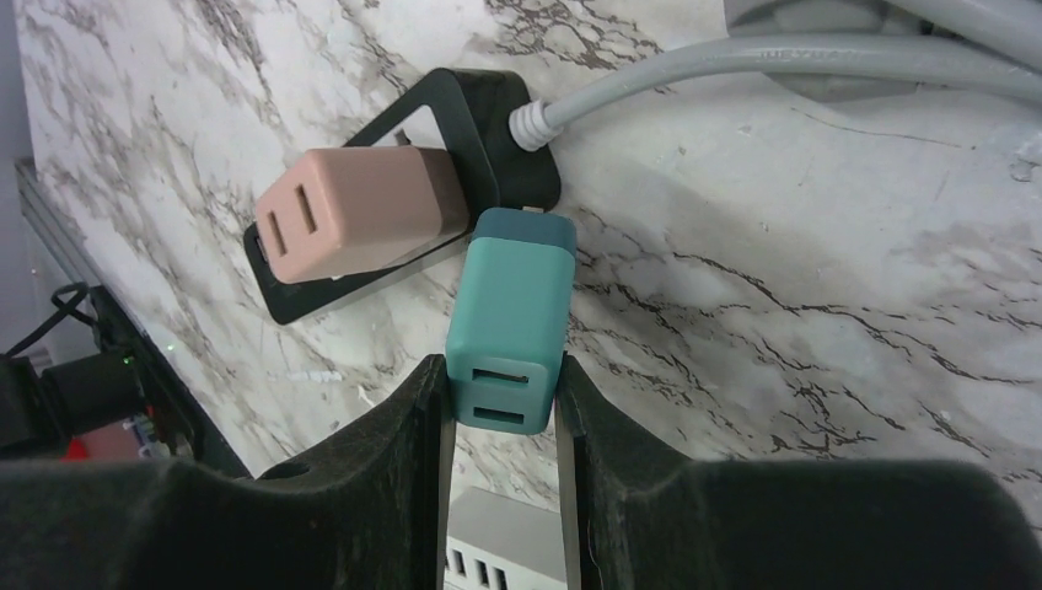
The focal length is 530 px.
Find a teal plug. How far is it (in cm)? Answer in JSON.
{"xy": [506, 321], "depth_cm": 11.9}
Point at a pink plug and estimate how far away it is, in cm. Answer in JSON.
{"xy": [356, 228], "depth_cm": 12.8}
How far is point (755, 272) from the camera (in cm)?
14.6
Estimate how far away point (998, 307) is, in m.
0.117
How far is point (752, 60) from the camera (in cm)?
10.9
